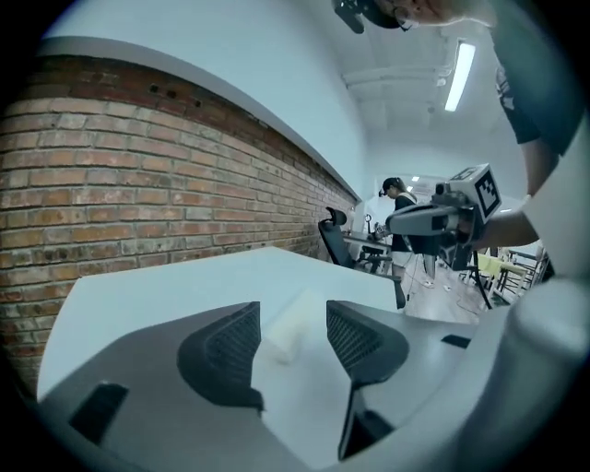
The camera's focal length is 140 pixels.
Of the case at (288, 330) and the point at (306, 158), the one nearer the lens is the case at (288, 330).
Of the point at (353, 184) and the point at (312, 281), nearest the camera position is the point at (312, 281).
Seen from the camera, the point at (310, 336) lies at a depth of 8.1 inches.
Seen from the camera, the point at (309, 175) lies at a depth of 43.3 inches.
From the camera's viewpoint, the farther of the point at (366, 217) and the point at (336, 193) is the point at (366, 217).
The 3D distance between the case at (288, 330) and the point at (310, 336) comes to 1.6 inches.
